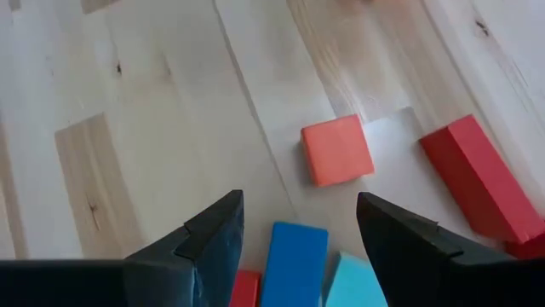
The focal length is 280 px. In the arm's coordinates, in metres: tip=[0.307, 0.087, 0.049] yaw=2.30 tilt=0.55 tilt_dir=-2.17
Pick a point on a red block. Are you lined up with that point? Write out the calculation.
Red block: pixel (502, 217)
Going straight down, the gripper lands at: (308, 203)
Gap right in the image ≈ 0.087 m
Gap up in the image ≈ -0.006 m
Image right, in the arm's axes = (cos(yaw), sin(yaw)) = (cos(2.30), sin(2.30)) = (-0.666, 0.746)
Image up, in the arm's axes = (-sin(yaw), cos(yaw)) = (-0.746, -0.666)
Move = gap right × image right + gap up × image up = 0.087 × (-0.666, 0.746) + (-0.006) × (-0.746, -0.666) = (-0.053, 0.069) m
Goal = tip + move = (0.307, 0.087) + (-0.053, 0.069) = (0.254, 0.156) m
Distance to move = √((-0.053)² + 0.069²) = 0.087 m
Lined up (within 0.02 m)? 0.087 ≥ 0.02, so no
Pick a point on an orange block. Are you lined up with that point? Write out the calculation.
Orange block: pixel (339, 160)
Going straight down, the gripper lands at: (308, 203)
Gap right in the image ≈ 0.016 m
Gap up in the image ≈ 0.021 m
Image right, in the arm's axes = (cos(yaw), sin(yaw)) = (cos(2.30), sin(2.30)) = (-0.666, 0.746)
Image up, in the arm's axes = (-sin(yaw), cos(yaw)) = (-0.746, -0.666)
Move = gap right × image right + gap up × image up = 0.016 × (-0.666, 0.746) + 0.021 × (-0.746, -0.666) = (-0.026, -0.002) m
Goal = tip + move = (0.307, 0.087) + (-0.026, -0.002) = (0.281, 0.085) m
Distance to move = √((-0.026)² + (-0.002)²) = 0.026 m
Lined up (within 0.02 m)? 0.026 ≥ 0.02, so no
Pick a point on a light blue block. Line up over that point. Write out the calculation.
Light blue block: pixel (354, 290)
Going straight down, the gripper lands at: (308, 203)
Gap right in the image ≈ 0.022 m
Gap up in the image ≈ -0.043 m
Image right, in the arm's axes = (cos(yaw), sin(yaw)) = (cos(2.30), sin(2.30)) = (-0.666, 0.746)
Image up, in the arm's axes = (-sin(yaw), cos(yaw)) = (-0.746, -0.666)
Move = gap right × image right + gap up × image up = 0.022 × (-0.666, 0.746) + (-0.043) × (-0.746, -0.666) = (0.017, 0.045) m
Goal = tip + move = (0.307, 0.087) + (0.017, 0.045) = (0.324, 0.132) m
Distance to move = √(0.017² + 0.045²) = 0.048 m
Already lined up (within 0.02 m)? 0.048 ≥ 0.02, so no
